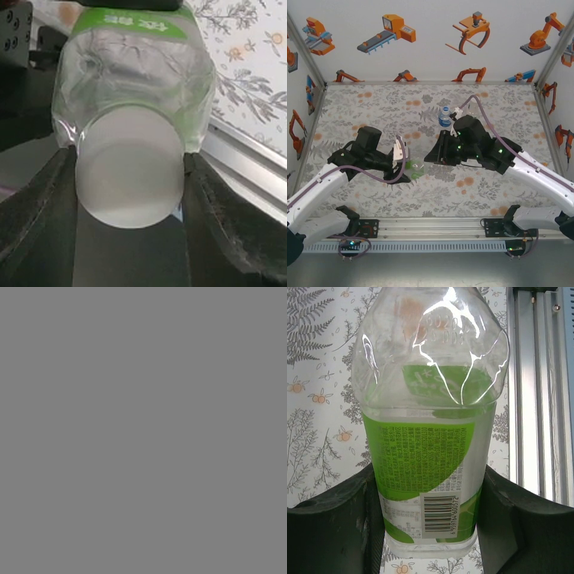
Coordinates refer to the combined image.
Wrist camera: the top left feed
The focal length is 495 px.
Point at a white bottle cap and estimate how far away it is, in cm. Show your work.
Position in the image: (129, 167)
Endpoints: (129, 107), (129, 228)
Span in pixels = 228 − 107 = 121 px
True span ≈ 3.8 cm
Distance from the camera = focal length × true span / span in pixels = 495 × 3.8 / 121 = 15.5 cm
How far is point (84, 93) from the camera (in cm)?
18.2
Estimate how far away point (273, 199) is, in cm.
42.4
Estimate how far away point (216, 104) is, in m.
0.442
